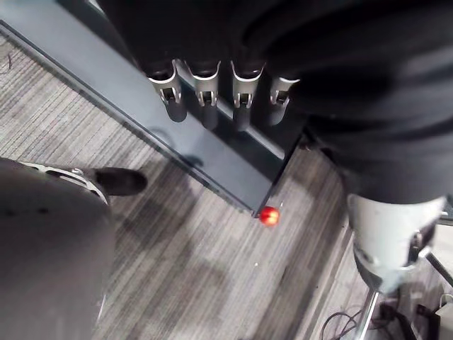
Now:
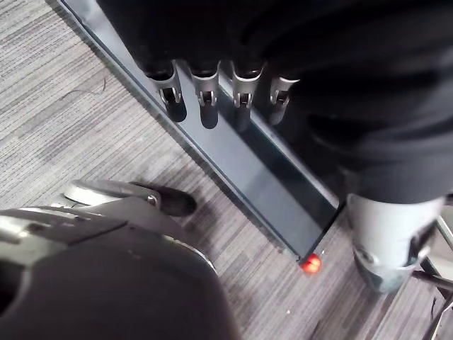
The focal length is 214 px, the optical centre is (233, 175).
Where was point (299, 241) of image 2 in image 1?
[251, 196]
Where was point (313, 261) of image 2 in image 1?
[271, 213]
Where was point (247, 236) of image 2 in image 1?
[206, 203]
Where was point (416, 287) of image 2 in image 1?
hidden
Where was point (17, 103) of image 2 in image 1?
out of view
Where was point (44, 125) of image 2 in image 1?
out of view
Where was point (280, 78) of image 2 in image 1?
on the gripper
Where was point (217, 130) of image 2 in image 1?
[146, 95]
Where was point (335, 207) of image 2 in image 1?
[281, 158]
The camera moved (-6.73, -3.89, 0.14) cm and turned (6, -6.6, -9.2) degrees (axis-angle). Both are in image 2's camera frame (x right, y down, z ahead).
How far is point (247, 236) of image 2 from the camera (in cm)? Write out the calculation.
Match in image 1: (206, 203)
Lens distortion: small
Without the rotation = (206, 203) rotated by (-6, 6.6, 9.2) degrees = (224, 223)
Disparity in x = 224 - 247 = -23 px
Pixels from centre = 224 - 233 = -9 px
Depth = (focal length * move right - pixels from centre * move ahead) / disparity = (214 * (-6.73) - (-9) * 0.14) / (-23) = (-1440.22 - (-1.26)) / (-23) = -1438.96 / (-23) = 62.6 cm
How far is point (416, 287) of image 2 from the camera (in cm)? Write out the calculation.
Match in image 1: hidden, so can't triangulate
Depth by eye: about 85.5 cm
